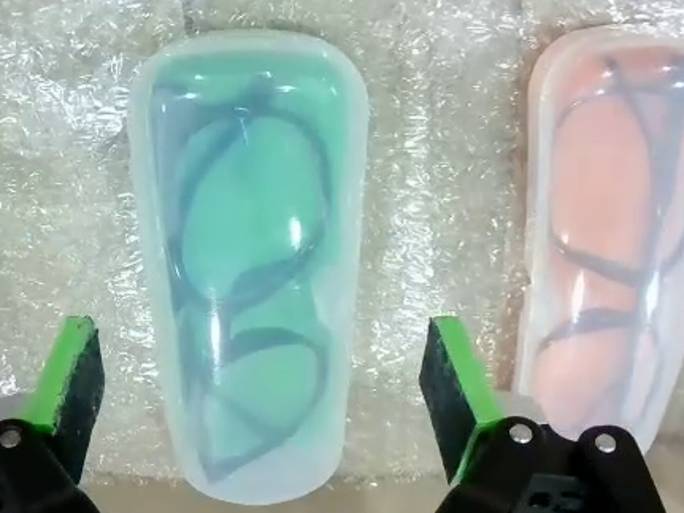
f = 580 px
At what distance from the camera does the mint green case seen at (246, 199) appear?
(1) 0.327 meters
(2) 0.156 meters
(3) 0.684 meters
2
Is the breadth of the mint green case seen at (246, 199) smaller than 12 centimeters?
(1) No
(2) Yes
2
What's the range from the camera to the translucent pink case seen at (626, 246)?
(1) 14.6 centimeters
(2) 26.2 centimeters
1
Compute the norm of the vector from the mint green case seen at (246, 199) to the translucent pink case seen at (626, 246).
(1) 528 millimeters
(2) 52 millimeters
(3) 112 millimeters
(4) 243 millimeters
3
